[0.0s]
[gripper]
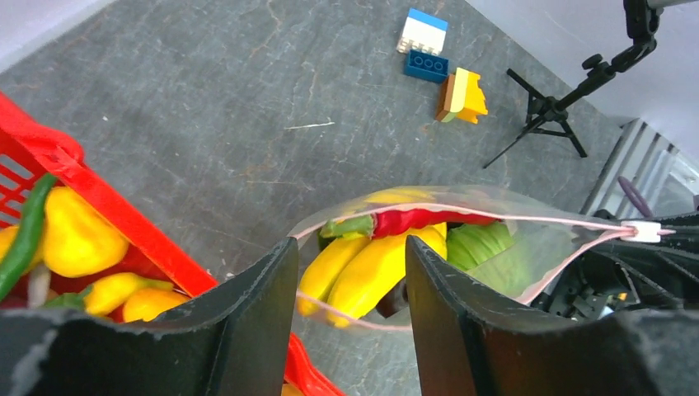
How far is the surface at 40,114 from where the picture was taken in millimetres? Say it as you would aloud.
four hundred twenty-three millimetres
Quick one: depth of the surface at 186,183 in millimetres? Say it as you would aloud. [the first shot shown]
four hundred thirty-six millimetres
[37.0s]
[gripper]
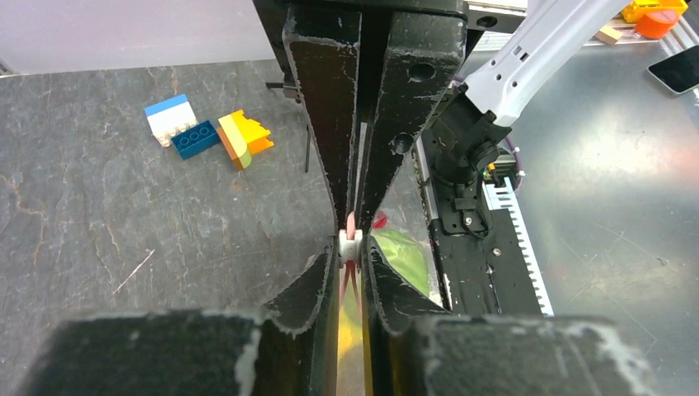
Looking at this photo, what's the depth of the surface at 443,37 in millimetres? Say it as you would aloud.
ninety-five millimetres
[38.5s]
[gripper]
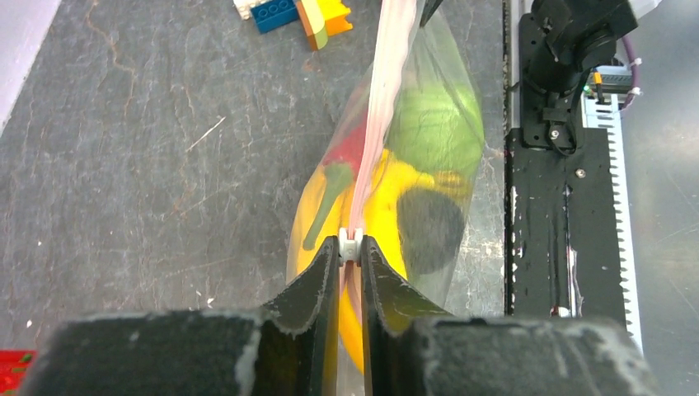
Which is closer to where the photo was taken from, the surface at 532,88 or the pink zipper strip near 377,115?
the pink zipper strip near 377,115
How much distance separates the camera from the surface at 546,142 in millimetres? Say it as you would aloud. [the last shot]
four hundred twenty-six millimetres
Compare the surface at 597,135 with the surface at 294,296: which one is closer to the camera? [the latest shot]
the surface at 294,296
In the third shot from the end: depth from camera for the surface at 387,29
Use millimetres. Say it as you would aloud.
five hundred sixty-three millimetres
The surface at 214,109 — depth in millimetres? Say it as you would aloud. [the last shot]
four hundred ninety-one millimetres
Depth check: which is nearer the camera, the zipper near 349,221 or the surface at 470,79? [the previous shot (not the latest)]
the zipper near 349,221
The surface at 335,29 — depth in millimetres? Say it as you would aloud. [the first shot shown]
five hundred forty-two millimetres
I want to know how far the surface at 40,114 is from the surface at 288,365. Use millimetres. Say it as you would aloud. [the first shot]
four hundred fifty-five millimetres
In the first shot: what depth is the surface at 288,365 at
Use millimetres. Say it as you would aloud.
one hundred eighty-eight millimetres
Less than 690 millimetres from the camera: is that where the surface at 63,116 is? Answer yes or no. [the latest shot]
yes
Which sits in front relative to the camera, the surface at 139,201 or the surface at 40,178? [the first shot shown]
the surface at 40,178
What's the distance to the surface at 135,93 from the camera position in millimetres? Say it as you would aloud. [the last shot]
five hundred twelve millimetres
